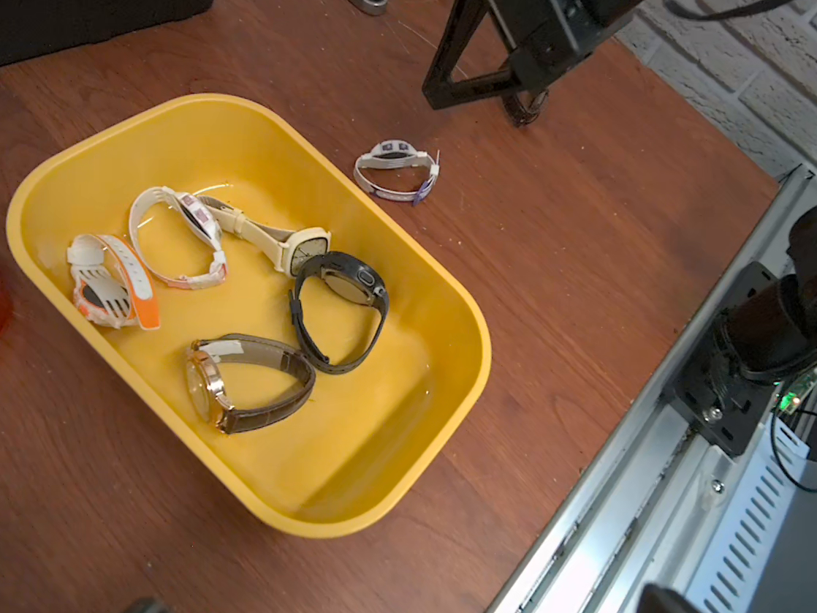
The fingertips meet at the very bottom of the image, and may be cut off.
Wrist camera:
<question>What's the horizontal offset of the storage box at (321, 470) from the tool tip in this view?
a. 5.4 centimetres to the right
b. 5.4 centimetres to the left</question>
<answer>b</answer>
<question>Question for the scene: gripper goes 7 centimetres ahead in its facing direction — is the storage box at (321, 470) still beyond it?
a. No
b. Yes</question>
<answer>b</answer>
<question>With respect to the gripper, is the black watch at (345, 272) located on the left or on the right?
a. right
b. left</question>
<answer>b</answer>
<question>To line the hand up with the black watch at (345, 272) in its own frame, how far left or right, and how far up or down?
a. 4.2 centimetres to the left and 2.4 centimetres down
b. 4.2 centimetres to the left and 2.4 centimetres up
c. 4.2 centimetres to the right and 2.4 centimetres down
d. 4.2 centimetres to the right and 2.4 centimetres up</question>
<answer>a</answer>
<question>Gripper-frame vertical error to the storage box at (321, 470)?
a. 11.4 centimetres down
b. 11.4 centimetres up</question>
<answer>a</answer>
